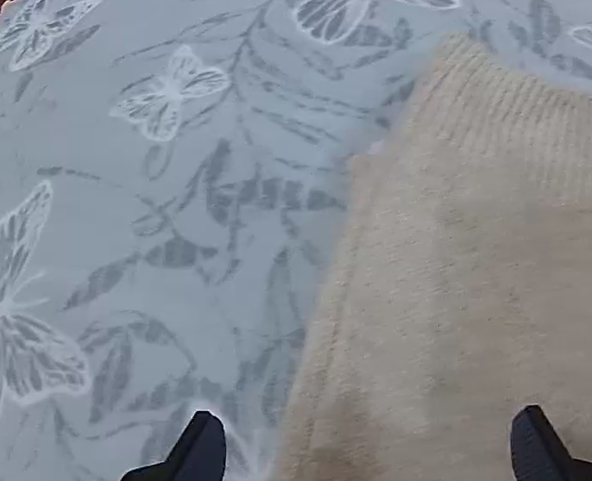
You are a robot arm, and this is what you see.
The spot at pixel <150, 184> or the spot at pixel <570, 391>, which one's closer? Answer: The spot at pixel <570, 391>.
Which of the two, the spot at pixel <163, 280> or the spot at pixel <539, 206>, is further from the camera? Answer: The spot at pixel <163, 280>.
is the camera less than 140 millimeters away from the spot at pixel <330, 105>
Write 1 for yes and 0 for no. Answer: 0
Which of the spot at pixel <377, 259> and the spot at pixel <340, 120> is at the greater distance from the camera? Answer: The spot at pixel <340, 120>.
